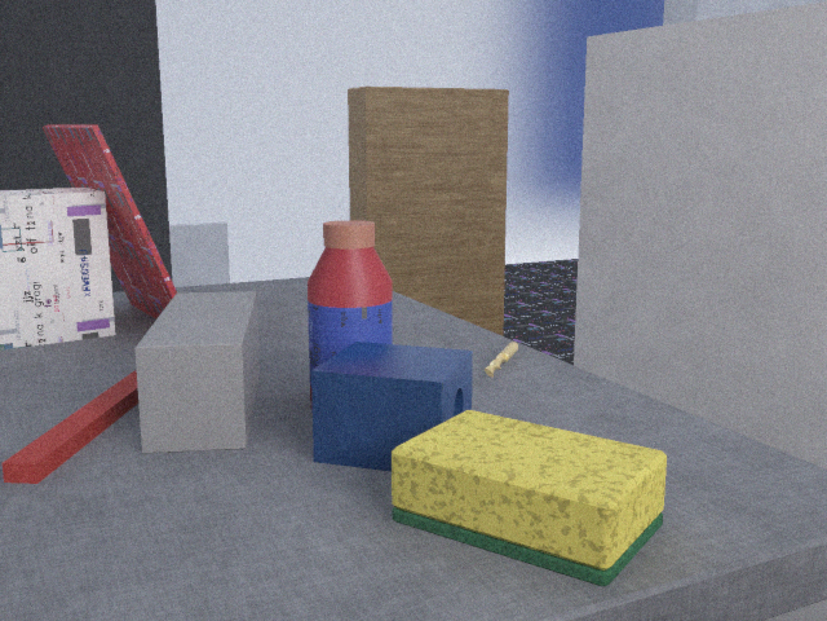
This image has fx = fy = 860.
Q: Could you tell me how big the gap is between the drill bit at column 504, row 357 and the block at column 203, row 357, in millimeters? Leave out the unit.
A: 151
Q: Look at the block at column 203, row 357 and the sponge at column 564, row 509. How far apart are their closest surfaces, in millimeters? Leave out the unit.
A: 111
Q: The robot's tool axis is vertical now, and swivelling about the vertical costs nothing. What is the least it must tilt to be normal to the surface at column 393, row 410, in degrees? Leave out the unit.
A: 90
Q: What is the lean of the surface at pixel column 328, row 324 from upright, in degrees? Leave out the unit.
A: 0
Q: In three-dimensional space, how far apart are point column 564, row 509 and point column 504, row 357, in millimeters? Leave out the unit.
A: 296
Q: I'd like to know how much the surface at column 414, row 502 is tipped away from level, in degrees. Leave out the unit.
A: 89
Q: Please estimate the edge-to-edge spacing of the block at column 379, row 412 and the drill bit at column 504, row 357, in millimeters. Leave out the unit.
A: 109
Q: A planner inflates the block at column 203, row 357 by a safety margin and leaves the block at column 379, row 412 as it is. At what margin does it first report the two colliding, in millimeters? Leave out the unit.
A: 41
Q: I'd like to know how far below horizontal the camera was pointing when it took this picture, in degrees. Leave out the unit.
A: 12
